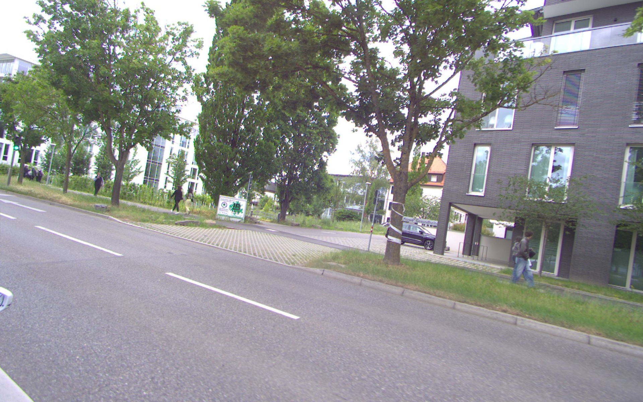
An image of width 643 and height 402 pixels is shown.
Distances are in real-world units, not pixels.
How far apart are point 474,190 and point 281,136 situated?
47.0ft

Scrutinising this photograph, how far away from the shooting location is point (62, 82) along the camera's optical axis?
51.5 feet

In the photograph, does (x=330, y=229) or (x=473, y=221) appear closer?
(x=473, y=221)

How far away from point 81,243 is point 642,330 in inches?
462

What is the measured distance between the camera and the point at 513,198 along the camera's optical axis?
13.8 m

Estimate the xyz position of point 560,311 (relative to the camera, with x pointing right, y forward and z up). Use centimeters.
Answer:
(462, 643, -189)

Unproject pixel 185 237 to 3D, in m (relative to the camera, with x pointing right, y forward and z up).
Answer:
(-4.68, 11.21, -0.90)

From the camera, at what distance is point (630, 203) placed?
1166 centimetres

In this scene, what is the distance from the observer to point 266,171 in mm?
23187

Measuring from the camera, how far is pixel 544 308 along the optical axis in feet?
21.0

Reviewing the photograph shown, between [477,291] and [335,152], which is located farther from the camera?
[335,152]

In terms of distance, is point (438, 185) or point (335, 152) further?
point (438, 185)

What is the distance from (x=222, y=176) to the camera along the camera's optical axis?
22.4 metres

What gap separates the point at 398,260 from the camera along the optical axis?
30.9 feet

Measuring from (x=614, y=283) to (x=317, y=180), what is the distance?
19213 mm

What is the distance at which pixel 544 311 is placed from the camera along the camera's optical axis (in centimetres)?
627

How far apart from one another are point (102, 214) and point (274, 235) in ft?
24.5

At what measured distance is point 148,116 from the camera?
17.8 meters

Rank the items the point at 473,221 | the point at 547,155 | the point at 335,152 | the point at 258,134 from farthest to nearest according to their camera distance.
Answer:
the point at 335,152 > the point at 473,221 > the point at 258,134 > the point at 547,155

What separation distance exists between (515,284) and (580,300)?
291cm

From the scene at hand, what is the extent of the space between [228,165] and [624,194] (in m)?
20.5

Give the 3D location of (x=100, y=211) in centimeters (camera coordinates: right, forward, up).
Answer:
(-989, 1468, -5)

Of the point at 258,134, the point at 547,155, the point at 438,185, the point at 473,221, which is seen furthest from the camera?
the point at 438,185
